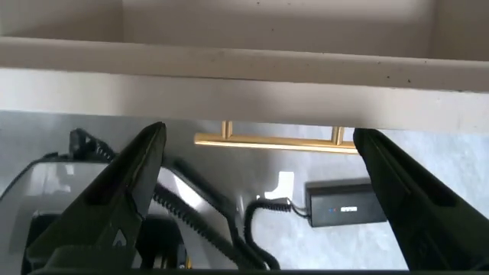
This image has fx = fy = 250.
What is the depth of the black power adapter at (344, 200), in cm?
71.6
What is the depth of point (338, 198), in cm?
70.3
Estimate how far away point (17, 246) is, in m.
0.487
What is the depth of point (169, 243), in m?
0.480
